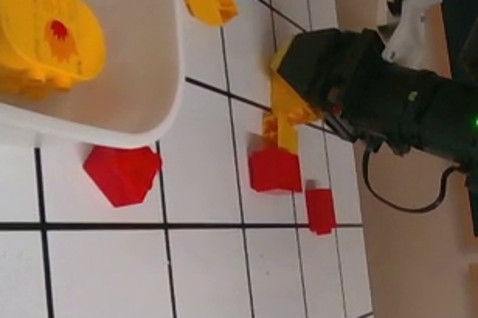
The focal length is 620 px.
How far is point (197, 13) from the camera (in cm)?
42.9
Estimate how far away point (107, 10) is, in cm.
30.2
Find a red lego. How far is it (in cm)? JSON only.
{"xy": [121, 172], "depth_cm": 31.4}
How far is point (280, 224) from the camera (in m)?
0.515
